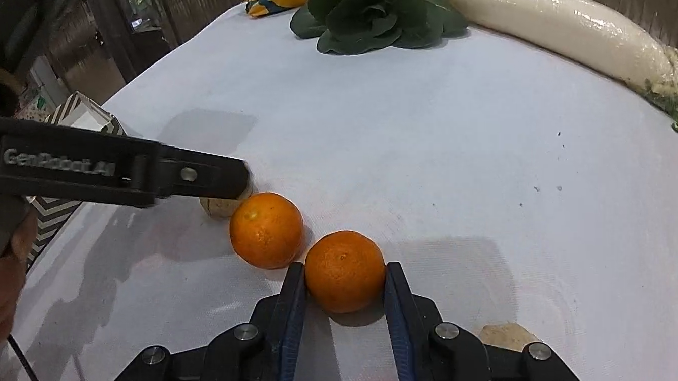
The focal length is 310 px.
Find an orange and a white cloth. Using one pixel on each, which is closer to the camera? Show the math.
Orange: pixel (343, 264), depth ≈ 10.9 cm
White cloth: pixel (528, 192), depth ≈ 14.4 cm
Depths: 10.9 < 14.4
Closer to the camera: orange
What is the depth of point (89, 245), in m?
0.17
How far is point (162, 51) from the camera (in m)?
1.32
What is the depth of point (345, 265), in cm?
10.8
